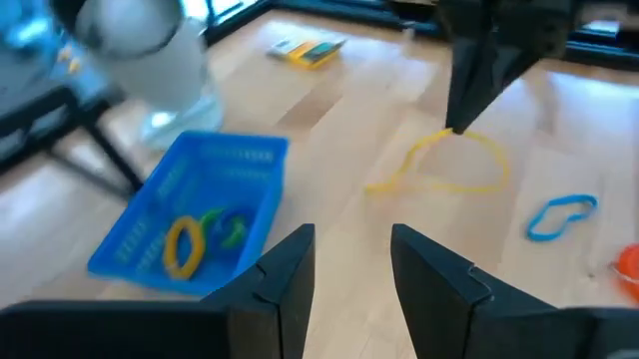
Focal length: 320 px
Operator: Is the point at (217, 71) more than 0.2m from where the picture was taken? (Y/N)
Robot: Y
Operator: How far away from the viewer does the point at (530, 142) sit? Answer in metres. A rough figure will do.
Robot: 0.36m
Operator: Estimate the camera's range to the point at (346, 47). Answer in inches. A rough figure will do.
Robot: 21in
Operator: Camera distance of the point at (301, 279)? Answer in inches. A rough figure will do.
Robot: 3in
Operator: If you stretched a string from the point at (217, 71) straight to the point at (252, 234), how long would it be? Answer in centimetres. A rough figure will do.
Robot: 37cm
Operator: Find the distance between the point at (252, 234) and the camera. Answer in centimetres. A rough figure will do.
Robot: 23cm
